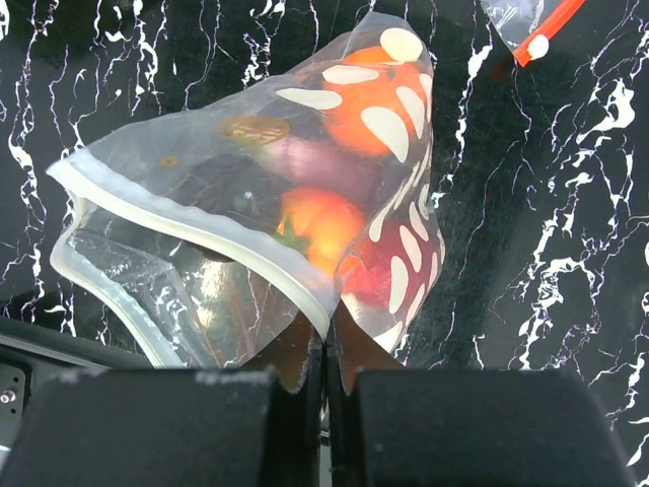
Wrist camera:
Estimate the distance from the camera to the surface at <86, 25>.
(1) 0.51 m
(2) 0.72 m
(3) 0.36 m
(3) 0.36 m
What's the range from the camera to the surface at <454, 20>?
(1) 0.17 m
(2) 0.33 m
(2) 0.33 m
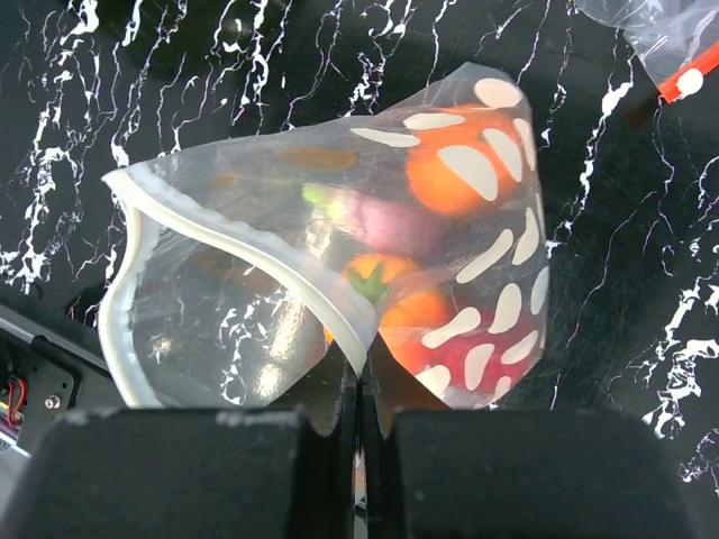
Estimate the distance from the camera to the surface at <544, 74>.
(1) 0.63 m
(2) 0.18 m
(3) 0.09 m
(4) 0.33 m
(4) 0.33 m
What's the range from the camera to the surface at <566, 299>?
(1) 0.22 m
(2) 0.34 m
(2) 0.34 m
